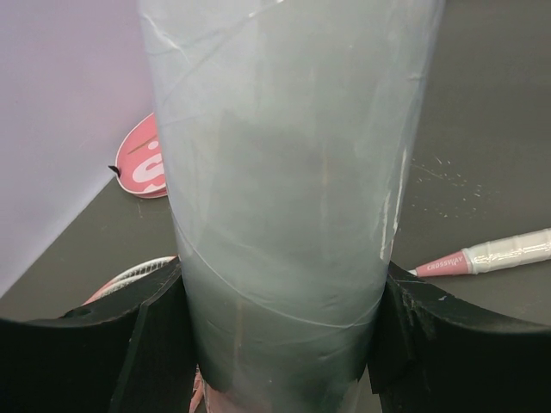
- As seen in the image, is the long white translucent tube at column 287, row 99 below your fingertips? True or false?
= false
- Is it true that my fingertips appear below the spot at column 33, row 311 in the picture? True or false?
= false
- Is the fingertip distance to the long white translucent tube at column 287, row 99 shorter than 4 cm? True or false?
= false
